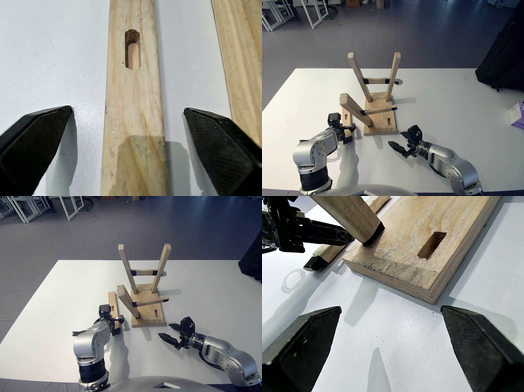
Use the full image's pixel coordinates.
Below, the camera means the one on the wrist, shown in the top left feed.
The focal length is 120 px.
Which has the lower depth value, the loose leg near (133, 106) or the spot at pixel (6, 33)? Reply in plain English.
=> Closer: the loose leg near (133, 106)
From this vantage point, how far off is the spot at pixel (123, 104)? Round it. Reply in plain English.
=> I'd say 3 inches.
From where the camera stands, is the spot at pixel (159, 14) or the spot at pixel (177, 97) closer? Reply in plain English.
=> Closer: the spot at pixel (177, 97)
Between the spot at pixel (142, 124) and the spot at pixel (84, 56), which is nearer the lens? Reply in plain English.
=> The spot at pixel (142, 124), I think.
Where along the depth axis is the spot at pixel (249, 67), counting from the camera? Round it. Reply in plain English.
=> 4 inches.
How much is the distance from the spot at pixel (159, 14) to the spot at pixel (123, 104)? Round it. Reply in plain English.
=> Estimated: 4 inches.
